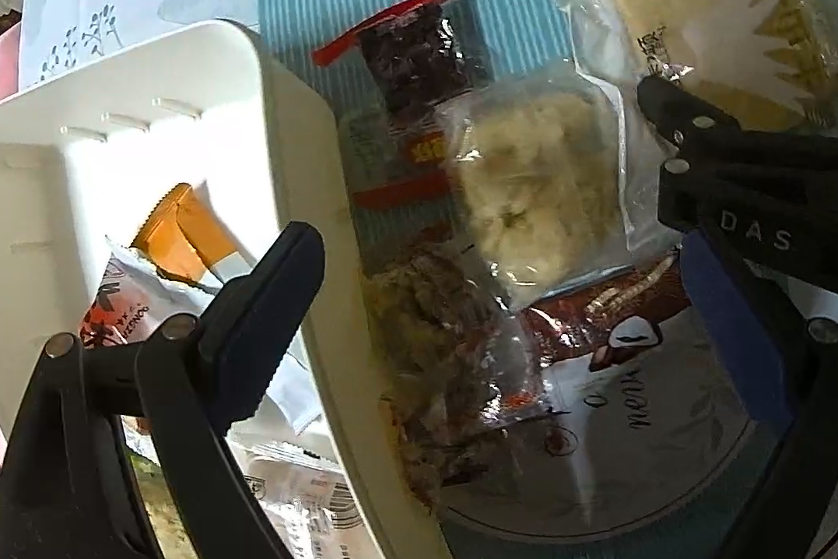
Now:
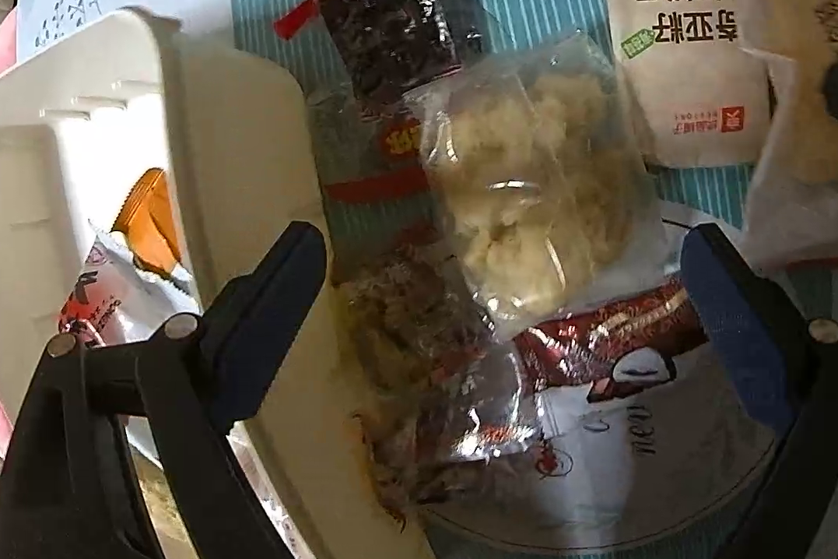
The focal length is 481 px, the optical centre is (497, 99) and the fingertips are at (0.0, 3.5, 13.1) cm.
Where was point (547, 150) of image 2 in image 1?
[550, 148]
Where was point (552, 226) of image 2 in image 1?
[558, 207]
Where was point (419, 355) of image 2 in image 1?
[446, 331]
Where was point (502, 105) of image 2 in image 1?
[513, 114]
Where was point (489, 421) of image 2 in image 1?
[509, 390]
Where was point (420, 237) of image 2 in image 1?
[437, 236]
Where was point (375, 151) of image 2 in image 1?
[401, 160]
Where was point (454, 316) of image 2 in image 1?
[474, 298]
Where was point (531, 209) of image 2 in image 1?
[538, 197]
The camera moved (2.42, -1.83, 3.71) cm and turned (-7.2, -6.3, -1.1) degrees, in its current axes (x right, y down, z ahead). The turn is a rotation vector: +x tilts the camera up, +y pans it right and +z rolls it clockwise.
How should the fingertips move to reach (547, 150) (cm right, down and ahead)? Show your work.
Same point in image 1: (550, 148)
Lens distortion: small
Corrected for the turn = (550, 148) rotated by (7.2, 6.3, 1.1) degrees = (604, 89)
Disparity in y = 89 − 150 = -61 px
Pixels from centre = 89 − 99 = -10 px
Depth = (focal length × move down − pixels from centre × move ahead) / disparity = (481 × (-1.83) − (-10) × 3.71) / (-61) = (-880.23 − (-37.1)) / (-61) = -843.13 / (-61) = 13.8 cm
Right of the camera = (x − centre x) × depth / focal length = (547 − 497) × 13.8 / 481 = 1.4 cm
Down from the camera = (y − centre y) × depth / focal length = (150 − 99) × 13.8 / 481 = 1.5 cm
From the fingertips = (right, down, depth) − fingertips = (1.4, 1.5, 13.8) − (0.0, 3.5, 13.1) = (1.4, -2.0, 0.7) cm
Is that point where the fingertips would close? maybe
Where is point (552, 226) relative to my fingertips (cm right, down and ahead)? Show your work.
Same point in image 1: (558, 207)
Lens distortion: small
Corrected for the turn = (558, 207) rotated by (7.2, 6.3, 1.1) degrees = (609, 148)
Disparity in y = 148 − 226 = -78 px
Pixels from centre = 148 − 99 = 49 px
Depth = (focal length × move down − pixels from centre × move ahead) / disparity = (481 × (-1.83) − 49 × 3.71) / (-78) = (-880.23 − 181.79) / (-78) = -1062.02 / (-78) = 13.6 cm
Right of the camera = (x − centre x) × depth / focal length = (552 − 497) × 13.6 / 481 = 1.6 cm
Down from the camera = (y − centre y) × depth / focal length = (226 − 99) × 13.6 / 481 = 3.6 cm
From the fingertips = (right, down, depth) − fingertips = (1.6, 3.6, 13.6) − (0.0, 3.5, 13.1) = (1.6, 0.1, 0.5) cm
Is that point where the fingertips would close? yes
